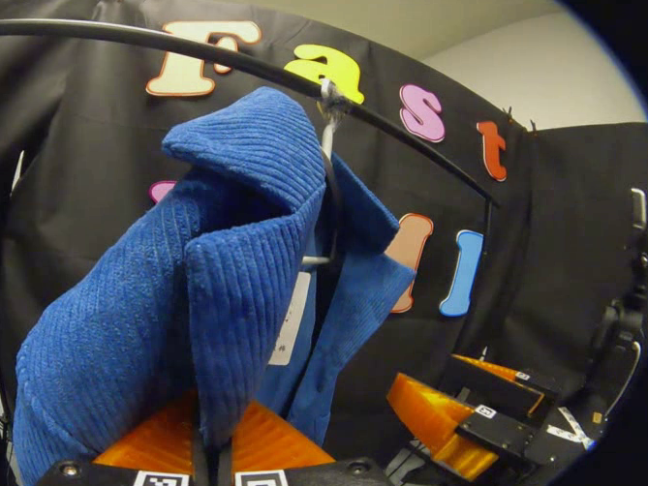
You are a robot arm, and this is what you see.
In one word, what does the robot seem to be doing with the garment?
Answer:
Hanging
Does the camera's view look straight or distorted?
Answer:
The view looks distorted, with the wide-angle lens bending straight lines into curves.
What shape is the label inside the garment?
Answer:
The label is rectangular.
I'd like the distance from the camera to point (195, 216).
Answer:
I'd say 3.9 in.
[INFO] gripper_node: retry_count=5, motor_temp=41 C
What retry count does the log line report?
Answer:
The log line reports a retry count of 5.
